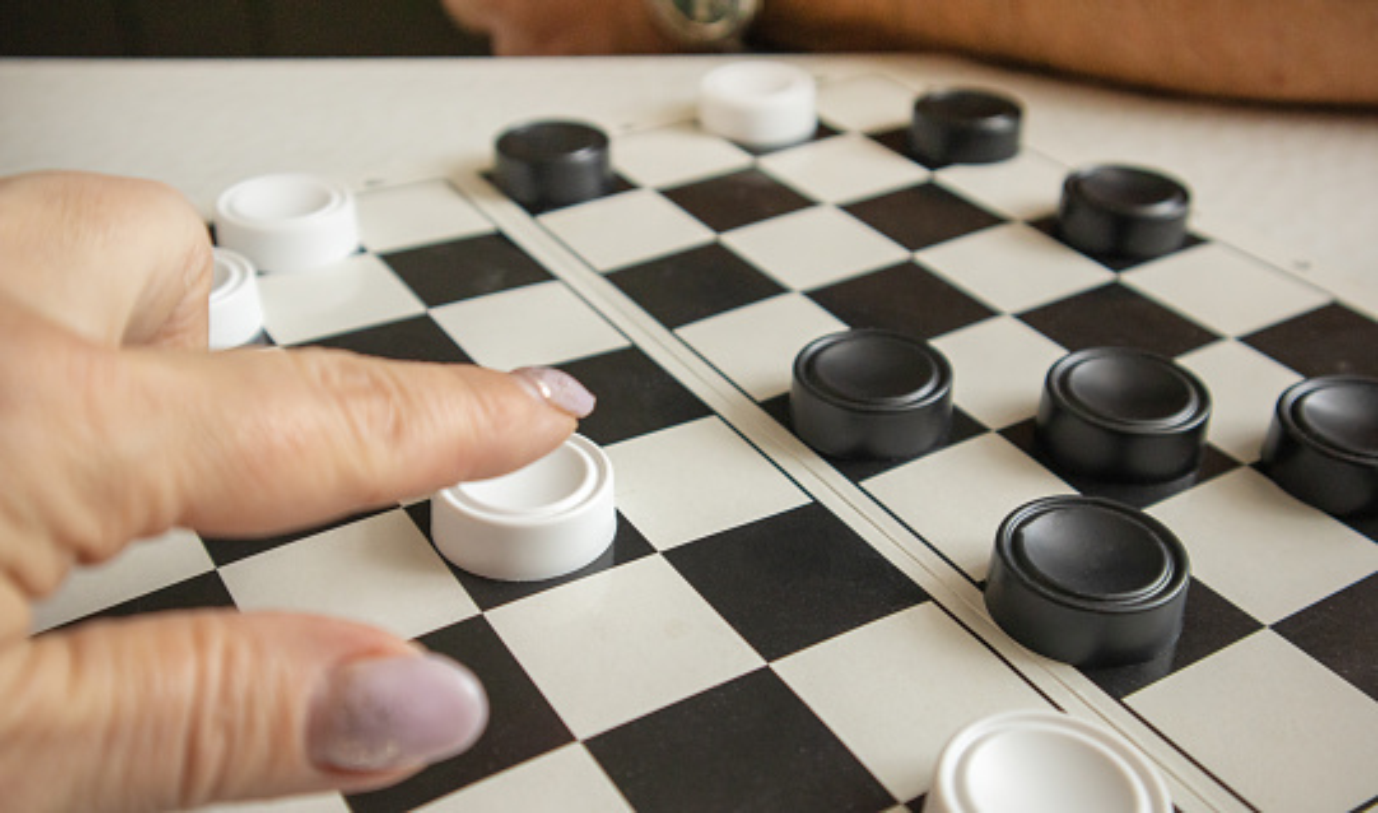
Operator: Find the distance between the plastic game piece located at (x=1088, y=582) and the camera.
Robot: around 25.2 cm
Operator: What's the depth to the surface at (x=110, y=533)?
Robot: around 18.5 cm
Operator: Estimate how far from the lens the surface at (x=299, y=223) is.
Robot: around 32.6 cm
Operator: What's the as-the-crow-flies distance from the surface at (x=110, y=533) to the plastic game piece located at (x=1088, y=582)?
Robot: around 12.1 cm
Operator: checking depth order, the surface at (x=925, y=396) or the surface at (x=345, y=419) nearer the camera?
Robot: the surface at (x=345, y=419)
